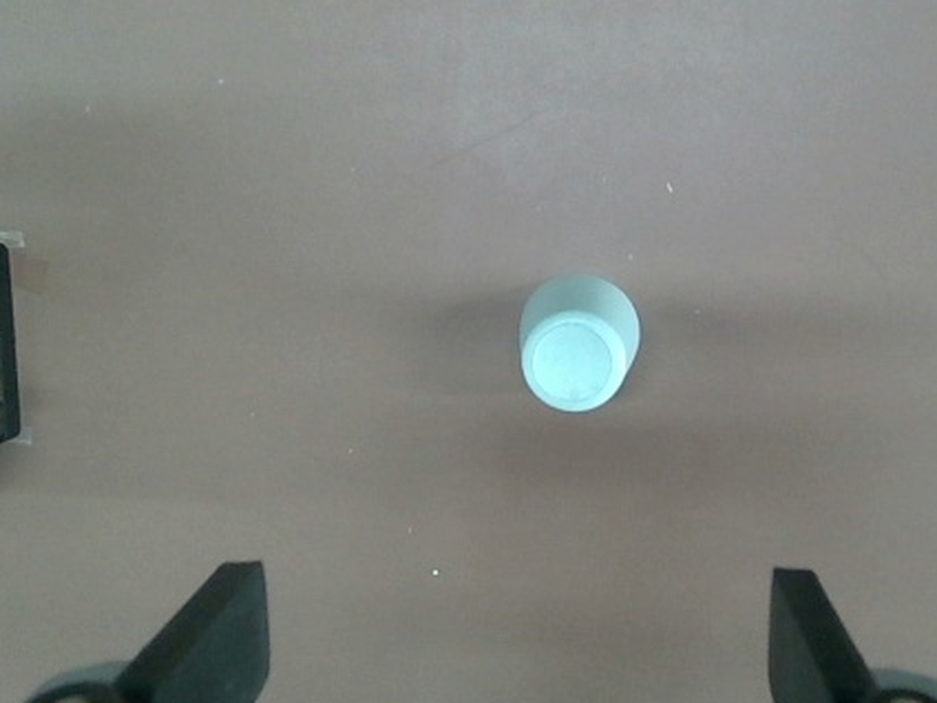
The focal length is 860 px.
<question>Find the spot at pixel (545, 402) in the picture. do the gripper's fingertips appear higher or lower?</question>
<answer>In the picture, the gripper's fingertips appear lower than the spot at pixel (545, 402).</answer>
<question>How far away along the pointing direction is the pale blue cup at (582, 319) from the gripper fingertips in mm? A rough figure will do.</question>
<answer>301 millimeters in the pointing direction.</answer>
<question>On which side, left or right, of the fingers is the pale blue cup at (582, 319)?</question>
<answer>Right, I think.</answer>
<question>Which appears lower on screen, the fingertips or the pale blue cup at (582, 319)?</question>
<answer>The fingertips are lower in the picture.</answer>
